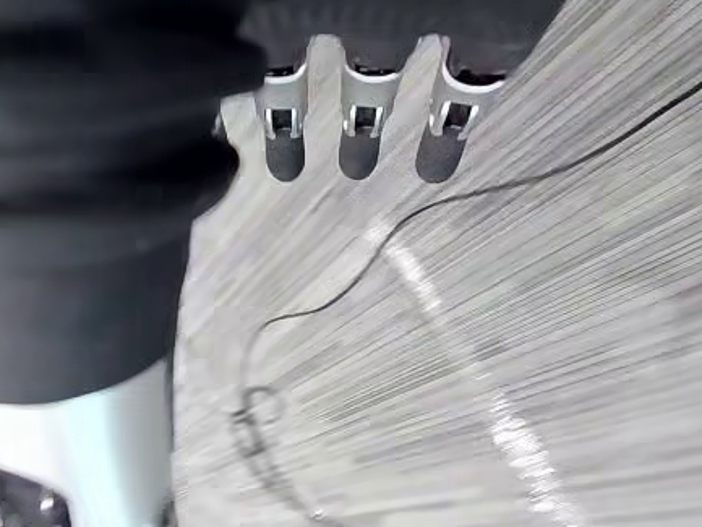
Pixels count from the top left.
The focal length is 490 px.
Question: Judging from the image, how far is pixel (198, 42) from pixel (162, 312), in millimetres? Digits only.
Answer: 46

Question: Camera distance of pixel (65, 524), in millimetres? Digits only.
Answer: 89

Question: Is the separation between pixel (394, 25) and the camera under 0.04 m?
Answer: No.

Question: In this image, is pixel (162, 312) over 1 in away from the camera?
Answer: Yes.

